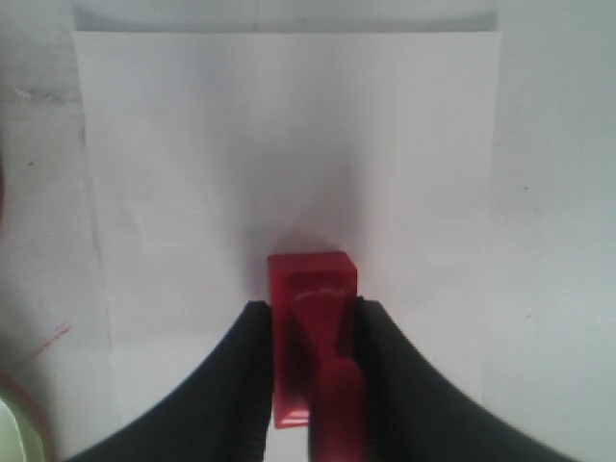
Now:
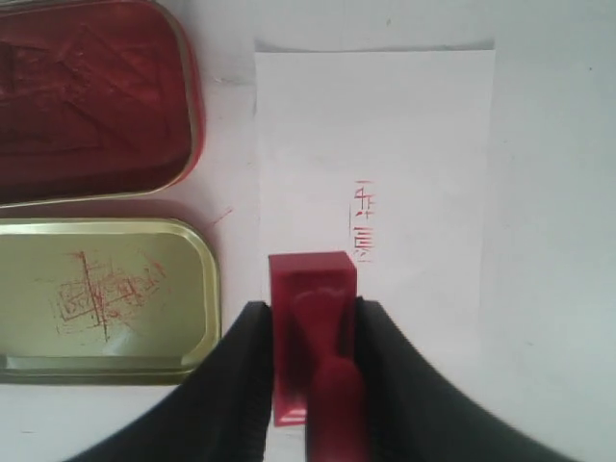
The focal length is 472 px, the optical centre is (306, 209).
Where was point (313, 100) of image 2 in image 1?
[205, 125]
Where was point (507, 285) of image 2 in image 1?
[534, 408]
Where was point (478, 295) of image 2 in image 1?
hidden
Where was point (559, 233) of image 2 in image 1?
[607, 323]
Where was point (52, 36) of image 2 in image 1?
out of view
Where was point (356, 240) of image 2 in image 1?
hidden
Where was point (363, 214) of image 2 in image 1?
hidden
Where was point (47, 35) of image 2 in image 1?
out of view
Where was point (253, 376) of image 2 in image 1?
on the gripper
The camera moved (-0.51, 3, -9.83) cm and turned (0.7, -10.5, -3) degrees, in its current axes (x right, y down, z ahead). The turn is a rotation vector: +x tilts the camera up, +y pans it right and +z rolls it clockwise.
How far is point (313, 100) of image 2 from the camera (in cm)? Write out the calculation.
In image 1: (205, 125)
Lens distortion: small
With the camera's turn undone = (205, 125) rotated by (-0.7, 10.5, 3) degrees = (297, 130)
Shift in y = 130 - 100 = 30 px
Pixels from centre = 130 - 209 = -79 px
Depth = (focal length * move down - pixels from centre * move ahead) / shift = (472 * 3 - (-79) * (-9.83)) / 30 = (1416 - 776.57) / 30 = 639.43 / 30 = 21.3 cm
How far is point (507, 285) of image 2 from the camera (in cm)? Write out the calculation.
In image 1: (534, 408)
Lens distortion: small
With the camera's turn undone = (534, 408) rotated by (-0.7, 10.5, 3) degrees = (641, 454)
Shift in y = 454 - 285 = 169 px
Pixels from centre = 454 - 209 = 245 px
Depth = (focal length * move down - pixels from centre * move ahead) / shift = (472 * 3 - 245 * (-9.83)) / 169 = (1416 - (-2408.35)) / 169 = 3824.35 / 169 = 22.6 cm
